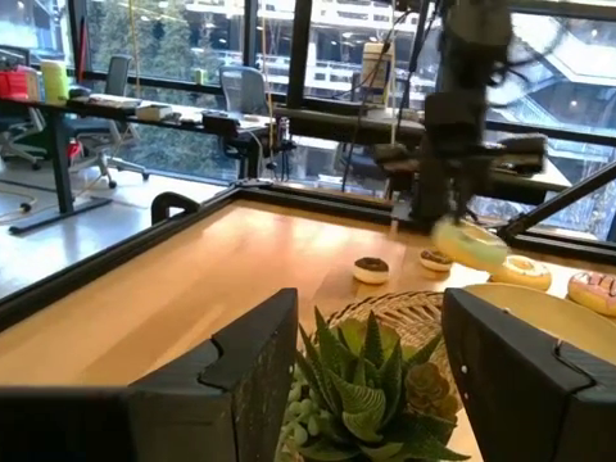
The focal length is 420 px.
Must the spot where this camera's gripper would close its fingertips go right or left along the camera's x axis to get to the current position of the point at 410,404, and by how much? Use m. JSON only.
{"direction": "right", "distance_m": 0.035}

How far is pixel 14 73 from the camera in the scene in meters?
2.668

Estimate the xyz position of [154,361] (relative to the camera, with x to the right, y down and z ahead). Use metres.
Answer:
(-0.130, 0.111, 0.362)

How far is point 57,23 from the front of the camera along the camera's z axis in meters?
3.925

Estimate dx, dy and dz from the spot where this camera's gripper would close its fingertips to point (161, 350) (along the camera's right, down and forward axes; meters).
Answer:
(-0.147, 0.086, 0.267)

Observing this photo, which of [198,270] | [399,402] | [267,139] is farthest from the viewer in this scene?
[267,139]

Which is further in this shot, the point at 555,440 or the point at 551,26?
the point at 551,26

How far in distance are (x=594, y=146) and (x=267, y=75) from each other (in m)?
2.479

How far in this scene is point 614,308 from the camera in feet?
1.671

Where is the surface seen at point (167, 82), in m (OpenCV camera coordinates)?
(-1.185, -1.256, 3.611)

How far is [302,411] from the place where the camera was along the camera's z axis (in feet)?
0.745

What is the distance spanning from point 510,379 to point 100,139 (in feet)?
15.313

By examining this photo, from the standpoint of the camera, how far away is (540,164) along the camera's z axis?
0.431 m

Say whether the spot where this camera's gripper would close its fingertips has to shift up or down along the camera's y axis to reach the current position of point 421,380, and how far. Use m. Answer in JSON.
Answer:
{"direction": "down", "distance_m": 0.057}

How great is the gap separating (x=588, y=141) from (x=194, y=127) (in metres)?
2.579

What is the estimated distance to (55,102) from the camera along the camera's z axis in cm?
265.7

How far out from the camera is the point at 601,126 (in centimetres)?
271.1

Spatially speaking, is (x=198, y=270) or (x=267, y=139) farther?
(x=267, y=139)

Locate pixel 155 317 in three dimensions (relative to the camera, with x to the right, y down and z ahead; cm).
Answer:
(-15.0, 8.6, 42.2)

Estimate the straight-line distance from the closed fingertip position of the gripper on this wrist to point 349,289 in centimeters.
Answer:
41.5

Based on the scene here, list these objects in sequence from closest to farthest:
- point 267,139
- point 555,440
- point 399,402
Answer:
point 555,440, point 399,402, point 267,139

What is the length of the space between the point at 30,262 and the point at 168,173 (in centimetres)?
160.0

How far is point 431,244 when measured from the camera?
0.708 metres

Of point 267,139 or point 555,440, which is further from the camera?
point 267,139

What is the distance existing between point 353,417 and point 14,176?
4985mm

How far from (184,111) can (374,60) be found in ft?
4.820

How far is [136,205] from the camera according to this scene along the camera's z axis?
12.571 feet
